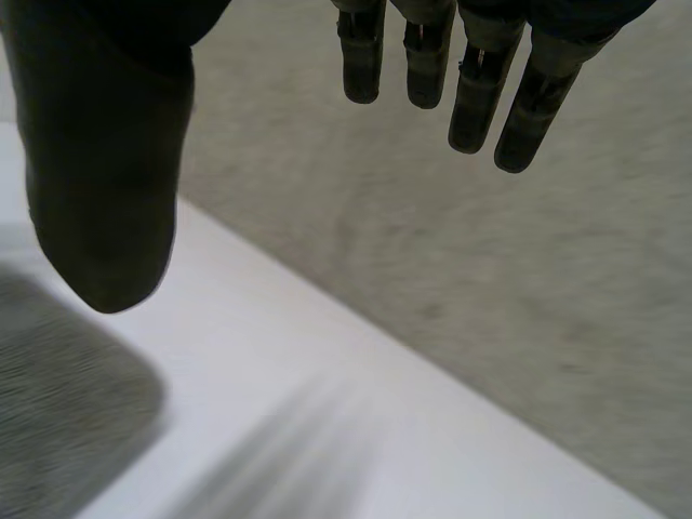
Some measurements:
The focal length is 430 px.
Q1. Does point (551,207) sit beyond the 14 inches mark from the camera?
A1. Yes

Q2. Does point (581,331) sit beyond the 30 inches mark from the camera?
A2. No

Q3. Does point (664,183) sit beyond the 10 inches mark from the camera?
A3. Yes

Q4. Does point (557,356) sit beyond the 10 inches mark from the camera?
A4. Yes

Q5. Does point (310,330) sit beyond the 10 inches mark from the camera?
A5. Yes

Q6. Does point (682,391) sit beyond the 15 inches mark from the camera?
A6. Yes

